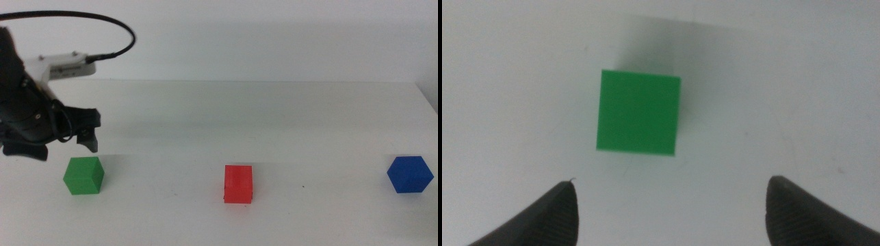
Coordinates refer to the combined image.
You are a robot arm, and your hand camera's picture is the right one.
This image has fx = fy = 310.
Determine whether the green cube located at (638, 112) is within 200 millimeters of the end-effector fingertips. yes
